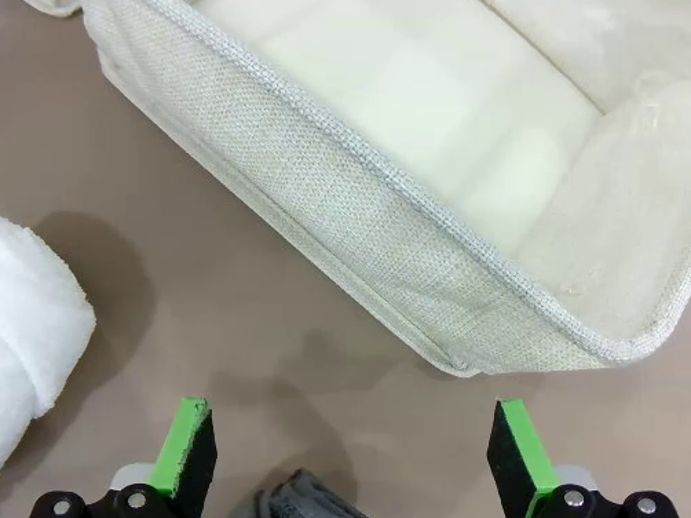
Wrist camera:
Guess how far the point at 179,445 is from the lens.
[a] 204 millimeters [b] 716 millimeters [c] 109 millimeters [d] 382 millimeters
[c]
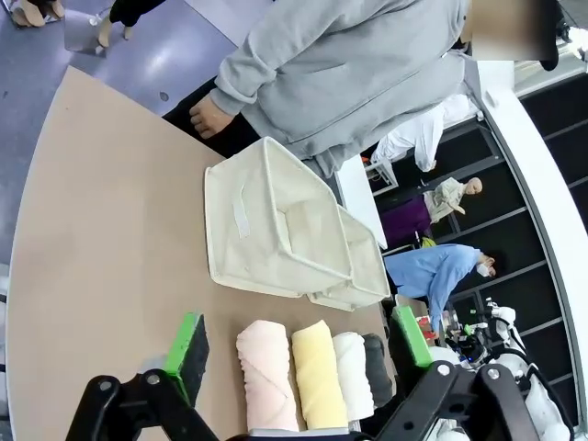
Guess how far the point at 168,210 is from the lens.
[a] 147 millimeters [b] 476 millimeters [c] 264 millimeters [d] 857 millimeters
[b]
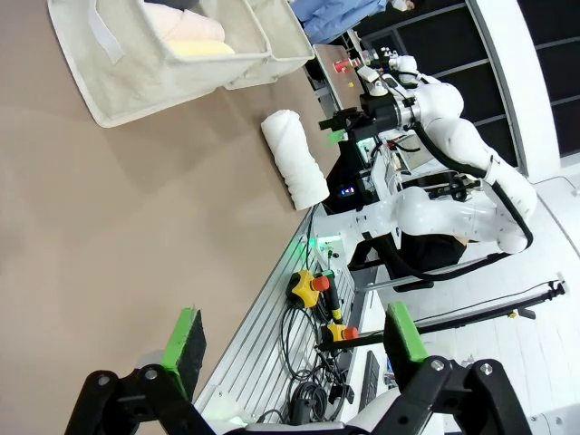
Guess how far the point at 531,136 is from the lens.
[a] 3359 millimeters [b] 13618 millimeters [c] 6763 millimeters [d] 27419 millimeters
[a]
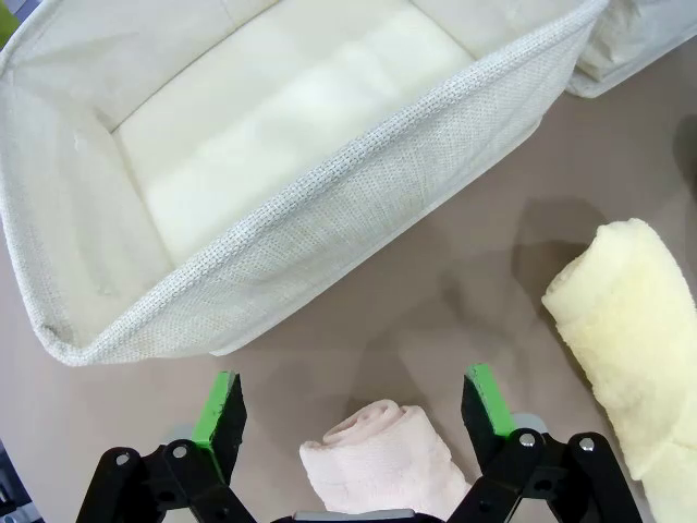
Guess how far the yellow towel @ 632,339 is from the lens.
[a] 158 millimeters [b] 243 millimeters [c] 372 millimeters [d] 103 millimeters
[a]
